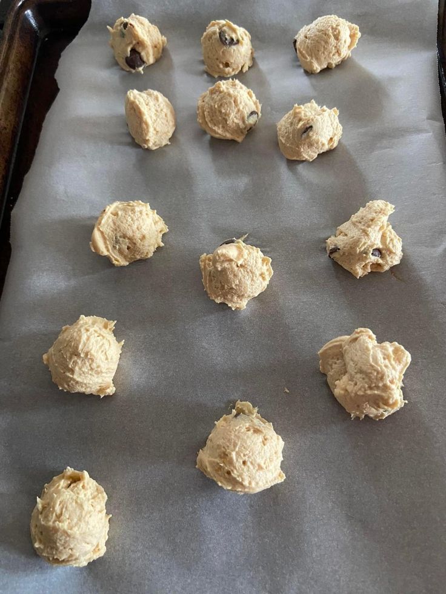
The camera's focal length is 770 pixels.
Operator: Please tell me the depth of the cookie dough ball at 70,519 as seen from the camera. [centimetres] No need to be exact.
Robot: The cookie dough ball at 70,519 sits about 34 cm away.
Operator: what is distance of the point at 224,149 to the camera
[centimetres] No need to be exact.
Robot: The point at 224,149 sits about 43 cm away.
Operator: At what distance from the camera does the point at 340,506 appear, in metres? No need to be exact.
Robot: About 0.35 m from the camera.
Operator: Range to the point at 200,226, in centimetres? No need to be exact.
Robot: I'd say 41 cm.
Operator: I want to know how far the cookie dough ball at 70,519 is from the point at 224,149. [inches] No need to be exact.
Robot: Estimated: 8 in.
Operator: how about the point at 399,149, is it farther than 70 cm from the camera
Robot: No.
